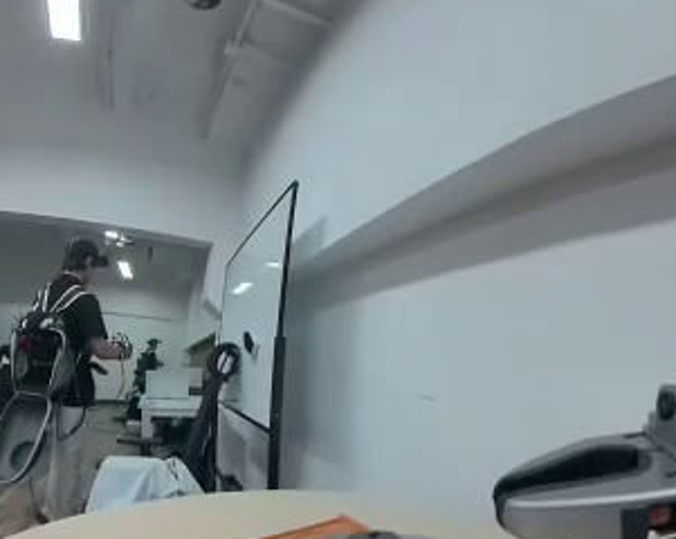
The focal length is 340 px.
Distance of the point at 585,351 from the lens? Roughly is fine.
513mm

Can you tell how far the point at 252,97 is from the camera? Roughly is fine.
2726mm

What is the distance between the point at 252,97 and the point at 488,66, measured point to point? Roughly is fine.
2412mm

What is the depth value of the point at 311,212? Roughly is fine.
1473mm

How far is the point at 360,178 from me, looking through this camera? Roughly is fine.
1142mm

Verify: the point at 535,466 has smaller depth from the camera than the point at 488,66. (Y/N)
Y

